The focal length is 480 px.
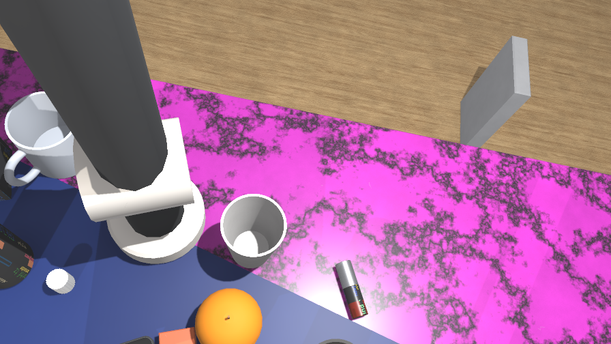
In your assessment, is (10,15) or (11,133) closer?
(10,15)

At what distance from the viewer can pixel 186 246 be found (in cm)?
57.6

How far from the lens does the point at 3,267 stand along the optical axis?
507 millimetres

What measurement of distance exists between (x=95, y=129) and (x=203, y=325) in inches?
10.69

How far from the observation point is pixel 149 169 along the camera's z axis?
0.41m

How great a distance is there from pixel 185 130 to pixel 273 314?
0.935ft

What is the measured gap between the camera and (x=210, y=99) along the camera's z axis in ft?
2.31

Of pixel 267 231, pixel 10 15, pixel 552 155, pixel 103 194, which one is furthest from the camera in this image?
pixel 552 155

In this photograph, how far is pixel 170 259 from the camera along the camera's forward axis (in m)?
0.58

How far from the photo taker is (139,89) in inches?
12.59

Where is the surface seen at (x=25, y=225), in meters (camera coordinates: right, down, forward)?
(-0.347, 0.066, 0.590)

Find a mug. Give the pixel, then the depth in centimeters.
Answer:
(39, 131), 63.0 centimeters

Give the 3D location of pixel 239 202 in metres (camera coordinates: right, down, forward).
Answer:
(-0.076, 0.035, 0.546)

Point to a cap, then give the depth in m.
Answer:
[60, 281], 0.543 m

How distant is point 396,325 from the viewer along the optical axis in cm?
60.3

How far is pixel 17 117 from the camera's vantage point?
57.8 centimetres

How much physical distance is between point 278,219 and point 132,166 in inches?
8.11

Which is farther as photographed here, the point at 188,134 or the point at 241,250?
the point at 188,134

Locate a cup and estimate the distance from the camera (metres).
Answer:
[253,228], 0.620 metres

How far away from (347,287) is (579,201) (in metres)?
0.39

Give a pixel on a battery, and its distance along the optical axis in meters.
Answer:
(351, 289), 0.594 meters
